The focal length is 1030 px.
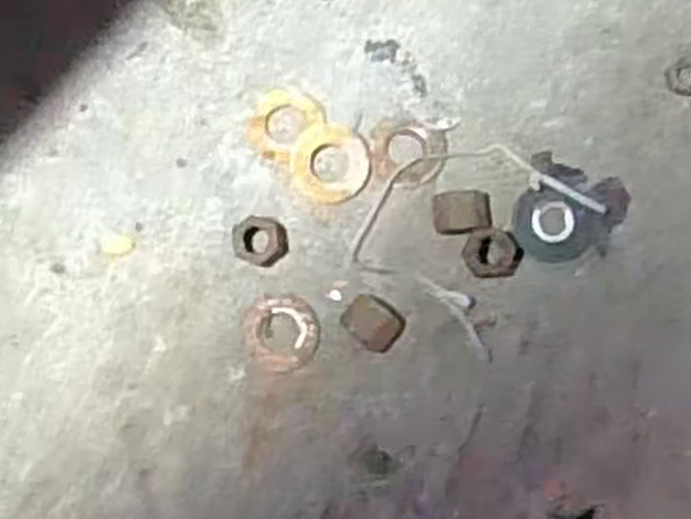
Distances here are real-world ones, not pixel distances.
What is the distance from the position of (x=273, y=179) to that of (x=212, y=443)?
116mm

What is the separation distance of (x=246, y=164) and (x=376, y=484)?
146 mm

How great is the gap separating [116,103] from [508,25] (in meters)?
0.175

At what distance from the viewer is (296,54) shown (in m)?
0.447

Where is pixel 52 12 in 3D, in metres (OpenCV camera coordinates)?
(-0.131, -0.111, 0.452)

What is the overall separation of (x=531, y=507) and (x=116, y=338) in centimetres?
18.8

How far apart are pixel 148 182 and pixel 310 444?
0.133 metres

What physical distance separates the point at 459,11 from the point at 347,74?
2.23 inches

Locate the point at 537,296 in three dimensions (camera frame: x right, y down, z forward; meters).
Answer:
(0.080, 0.015, 0.435)

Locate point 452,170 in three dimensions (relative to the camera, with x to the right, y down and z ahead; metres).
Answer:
(0.045, -0.038, 0.439)

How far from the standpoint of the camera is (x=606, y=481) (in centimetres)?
43.0

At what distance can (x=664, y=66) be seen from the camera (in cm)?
44.1

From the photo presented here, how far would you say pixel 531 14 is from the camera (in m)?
0.448

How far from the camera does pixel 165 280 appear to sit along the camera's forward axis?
0.444m

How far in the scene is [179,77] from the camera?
44.9 centimetres

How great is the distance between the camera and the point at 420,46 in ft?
1.468

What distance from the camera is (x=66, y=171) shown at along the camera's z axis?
1.473 ft

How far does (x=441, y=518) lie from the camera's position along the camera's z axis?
17.07 inches
